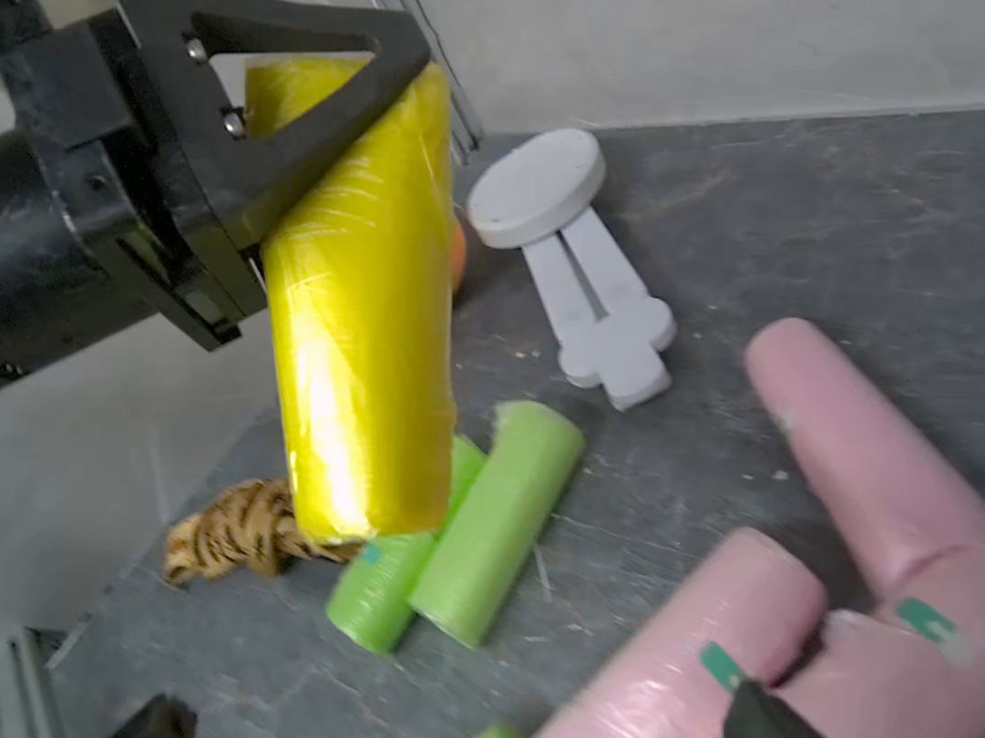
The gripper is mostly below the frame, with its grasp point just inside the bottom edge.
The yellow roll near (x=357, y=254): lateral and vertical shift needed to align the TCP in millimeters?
left by 30, up by 44

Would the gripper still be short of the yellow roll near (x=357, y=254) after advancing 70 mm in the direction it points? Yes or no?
yes

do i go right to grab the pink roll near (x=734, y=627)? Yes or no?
yes

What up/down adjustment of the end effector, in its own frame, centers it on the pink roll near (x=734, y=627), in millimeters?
down by 114

